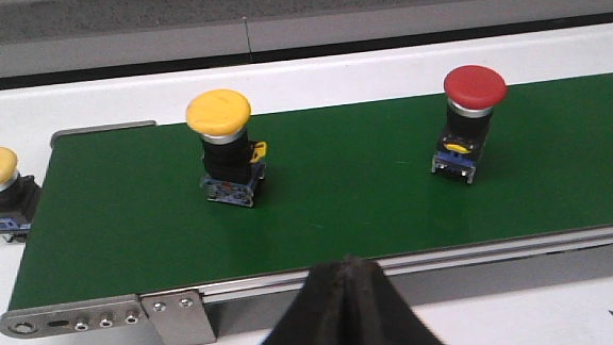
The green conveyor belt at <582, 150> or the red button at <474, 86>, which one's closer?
The red button is the nearer one.
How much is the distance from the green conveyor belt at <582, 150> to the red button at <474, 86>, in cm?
Close to 12.2 cm.
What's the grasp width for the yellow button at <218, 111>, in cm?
Close to 3.7 cm.
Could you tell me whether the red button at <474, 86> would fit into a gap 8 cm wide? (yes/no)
Yes
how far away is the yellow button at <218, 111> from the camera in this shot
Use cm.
Somewhere near 30.6 cm.
